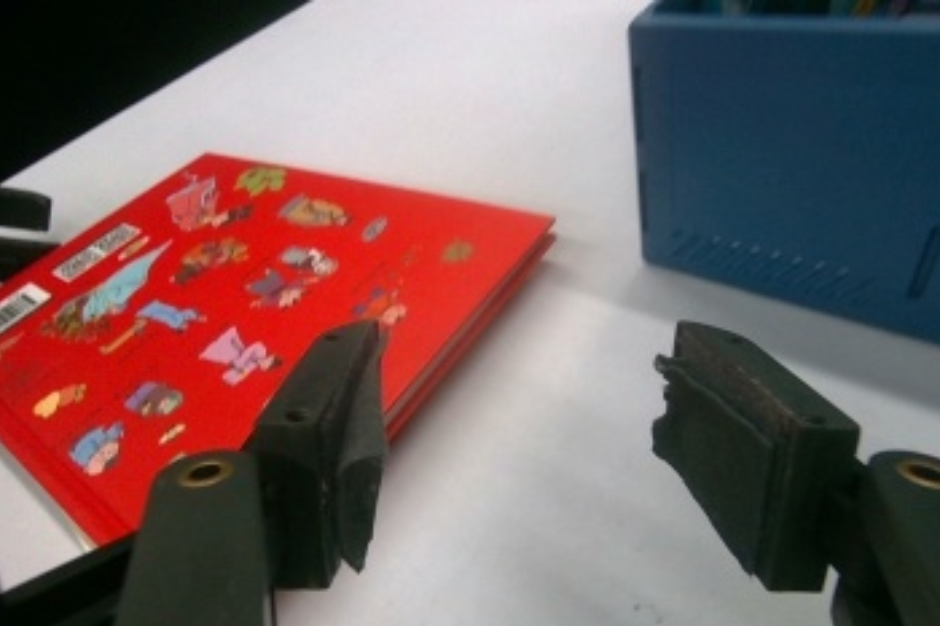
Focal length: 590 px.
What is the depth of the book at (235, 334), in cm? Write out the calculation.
True size ≈ 19.0 cm
Edges: (25, 470), (449, 197)
Size in the image = √((449 - 25)² + (470 - 197)²) = 504 px
Depth = focal length · true size / size in the image = 590 · 19.0 / 504 = 22.2 cm
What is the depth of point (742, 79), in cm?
15.3
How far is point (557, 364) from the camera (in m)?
0.20
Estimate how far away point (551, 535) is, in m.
0.16
